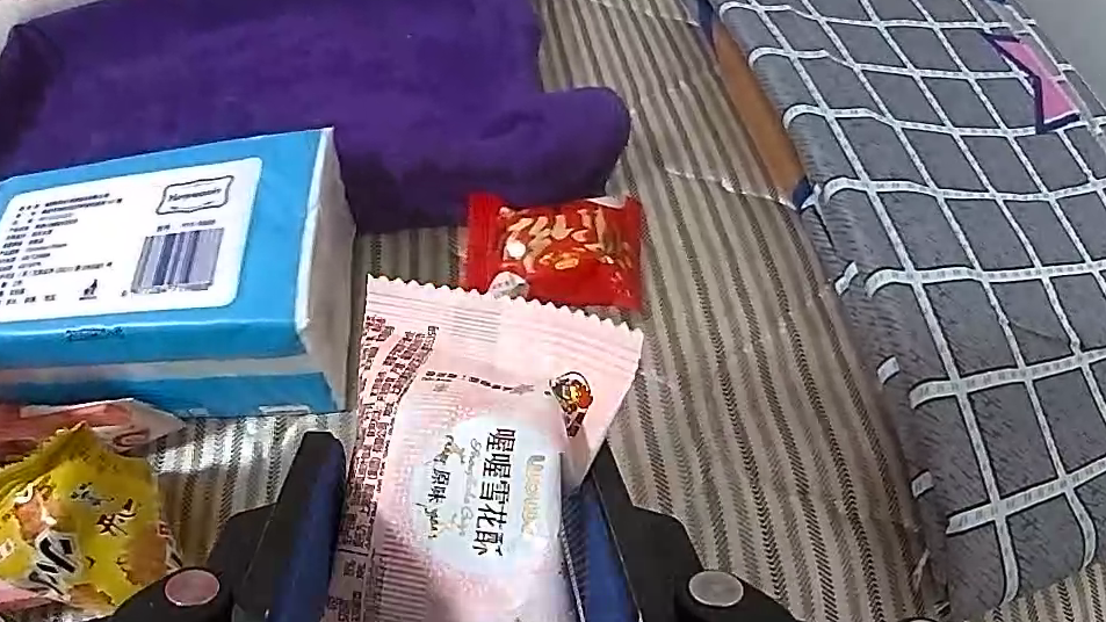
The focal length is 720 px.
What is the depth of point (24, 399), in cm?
23.3
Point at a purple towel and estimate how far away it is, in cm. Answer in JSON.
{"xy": [397, 44], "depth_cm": 38.5}
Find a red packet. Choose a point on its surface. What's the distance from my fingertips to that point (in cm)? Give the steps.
Where the fingertips would meet: pixel (460, 468), depth: about 12.9 cm
Red packet: pixel (558, 253), depth: about 25.4 cm
Forward = object depth - fingertip depth = 25.4 - 12.9 = 12.5 cm
Right of the fingertips: about 3.6 cm
Down from the fingertips: about -4.3 cm
Straight-line distance = sqrt(forward^2 + right^2 + down^2) = sqrt(12.5^2 + 3.6^2 + (-4.3)^2) = 13.7 cm
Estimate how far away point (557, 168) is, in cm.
27.4
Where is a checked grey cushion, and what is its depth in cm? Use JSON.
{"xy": [1049, 338], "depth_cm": 19.8}
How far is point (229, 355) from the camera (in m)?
0.213
